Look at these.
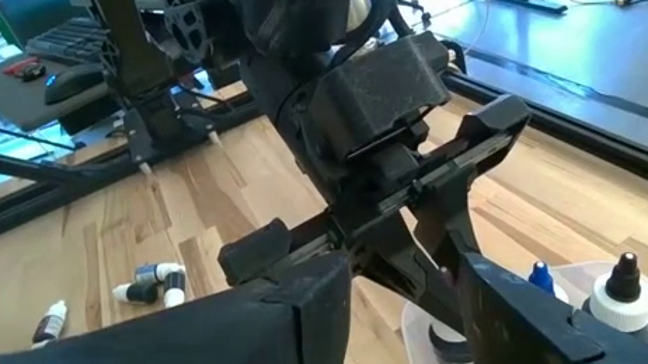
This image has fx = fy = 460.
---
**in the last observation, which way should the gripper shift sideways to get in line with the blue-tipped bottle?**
Right.

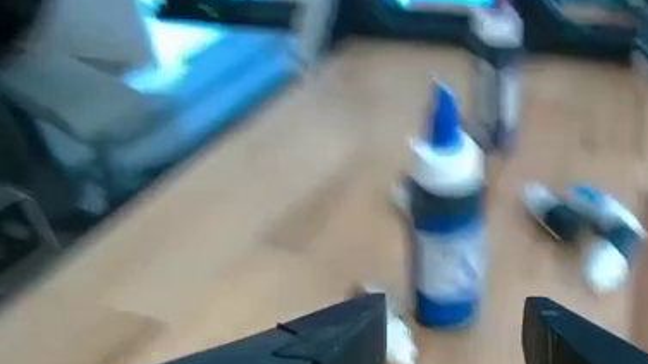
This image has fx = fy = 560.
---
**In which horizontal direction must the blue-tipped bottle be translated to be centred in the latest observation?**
Left.

